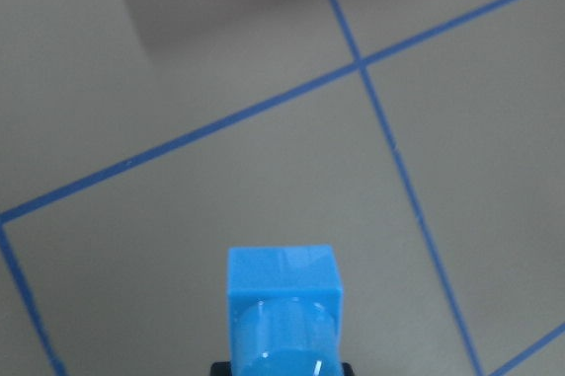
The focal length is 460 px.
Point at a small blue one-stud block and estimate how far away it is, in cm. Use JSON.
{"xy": [284, 291], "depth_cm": 15.8}
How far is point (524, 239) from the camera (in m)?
0.56
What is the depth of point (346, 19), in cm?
51.5
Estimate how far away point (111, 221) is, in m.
0.44
